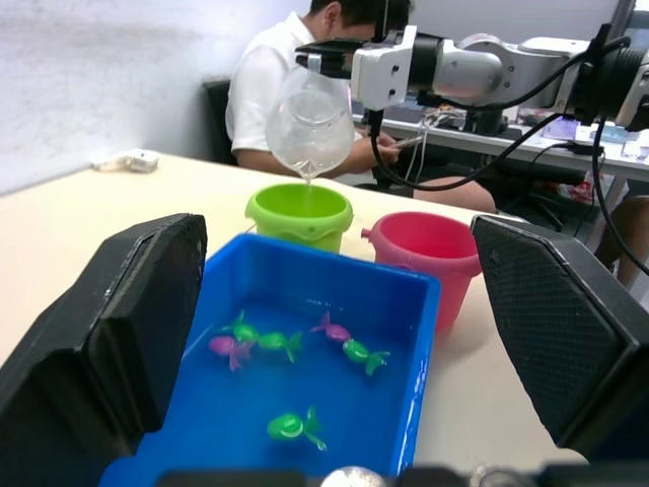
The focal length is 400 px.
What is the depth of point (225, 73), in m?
1.059
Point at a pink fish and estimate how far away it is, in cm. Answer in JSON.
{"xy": [337, 334], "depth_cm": 34.1}
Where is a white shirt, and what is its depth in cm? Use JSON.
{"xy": [267, 61], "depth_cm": 86.6}
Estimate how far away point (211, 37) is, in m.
0.986
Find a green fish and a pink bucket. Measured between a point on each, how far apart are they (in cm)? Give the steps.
Green fish: at (287, 428), depth ≈ 24.5 cm
Pink bucket: at (420, 242), depth ≈ 39.0 cm
Difference across the image ≈ 16.4 cm
Depth difference = 39.0 − 24.5 = 14.5 cm
Total distance = √(difference across the image² + depth difference²) = √(16.4² + 14.5²) = 21.9 cm
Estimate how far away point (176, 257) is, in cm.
7.7
